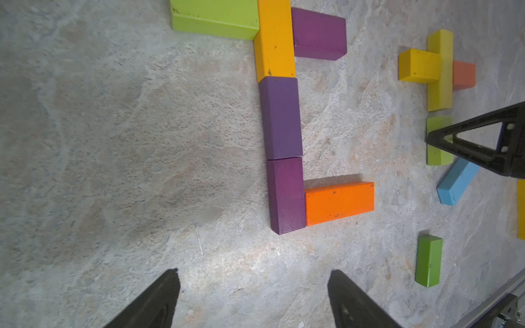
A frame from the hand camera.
Relative to the gripper, the orange foot block @ (341, 201) is on the right.
The lateral and vertical move bringing the gripper in line with the purple crossbar block @ (277, 89) is one inch right and three inches up.
The axial distance from the jaws to the orange foot block @ (341, 201) is three inches.
The purple crossbar block @ (277, 89) lies ahead of the gripper tips, along the gripper axis, by four inches.
